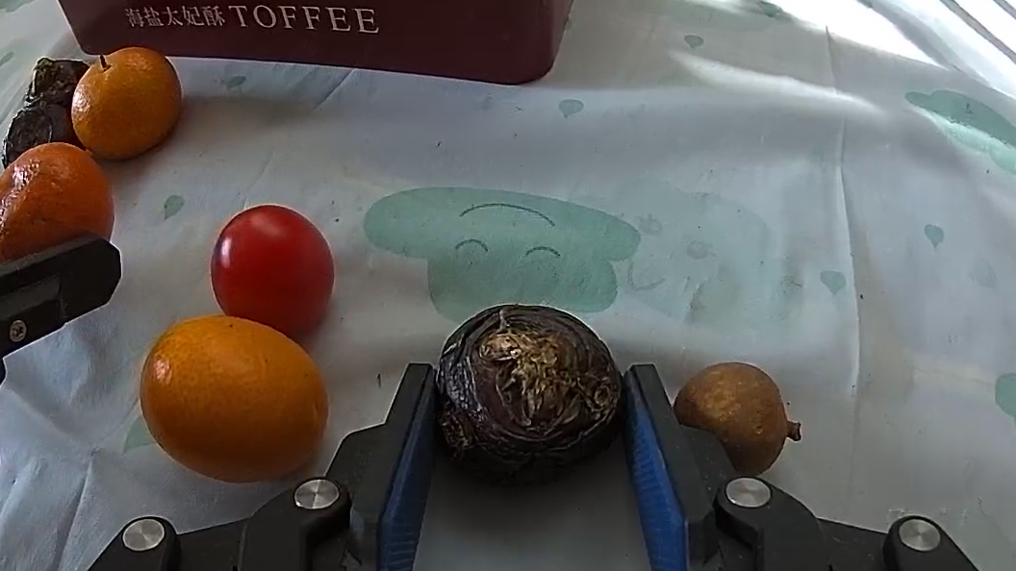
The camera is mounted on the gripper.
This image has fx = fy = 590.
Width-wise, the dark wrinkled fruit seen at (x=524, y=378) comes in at 3.4 cm.
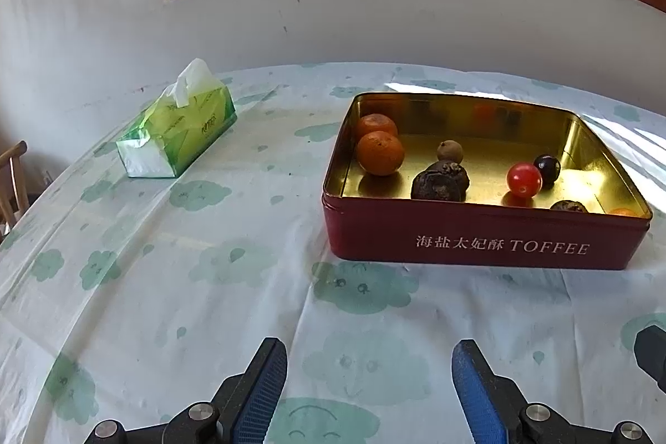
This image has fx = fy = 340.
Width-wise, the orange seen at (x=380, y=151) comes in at 4.0 cm.
